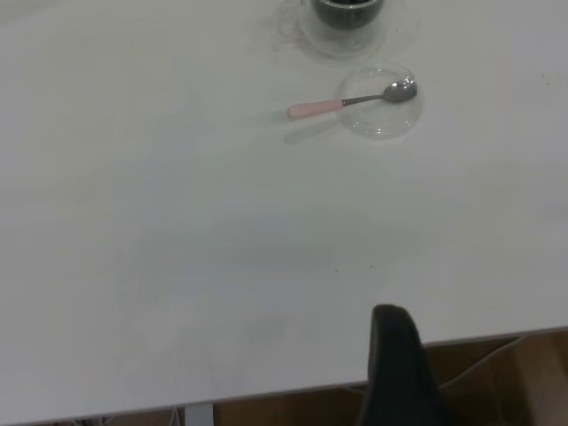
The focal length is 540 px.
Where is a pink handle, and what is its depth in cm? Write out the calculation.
Location: (303, 110)
Edges: (287, 112), (342, 105)
Size in the image = sqrt((342 - 287)**2 + (112 - 105)**2) = 55 px
Actual size ~ 5.6 cm
Depth = focal length * actual size / size in the image = 540 * 5.6 / 55 = 55.0 cm
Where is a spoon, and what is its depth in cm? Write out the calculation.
Location: (401, 90)
Edges: (290, 116), (416, 87)
Size in the image = sqrt((416 - 290)**2 + (116 - 87)**2) = 129 px
Actual size ~ 13.3 cm
Depth = focal length * actual size / size in the image = 540 * 13.3 / 129 = 55.7 cm
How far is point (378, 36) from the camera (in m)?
0.598
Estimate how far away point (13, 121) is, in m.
0.562
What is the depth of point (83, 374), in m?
0.450
